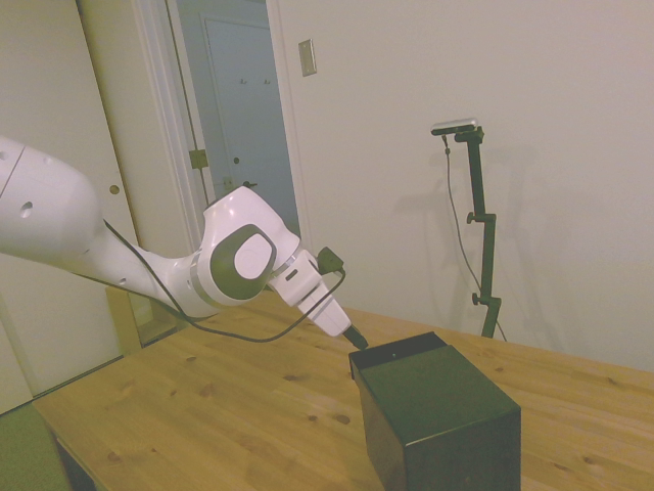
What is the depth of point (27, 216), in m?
0.367
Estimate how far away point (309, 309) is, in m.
0.568
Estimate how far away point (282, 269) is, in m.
0.595
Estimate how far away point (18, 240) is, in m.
0.376
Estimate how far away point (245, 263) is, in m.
0.517
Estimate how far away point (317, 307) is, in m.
0.568
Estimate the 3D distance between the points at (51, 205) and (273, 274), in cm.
29.6
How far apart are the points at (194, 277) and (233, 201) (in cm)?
11.8
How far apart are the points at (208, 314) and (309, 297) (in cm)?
14.4
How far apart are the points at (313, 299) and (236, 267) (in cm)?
12.4
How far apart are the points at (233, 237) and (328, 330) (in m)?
0.189
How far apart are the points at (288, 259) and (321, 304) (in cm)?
8.4
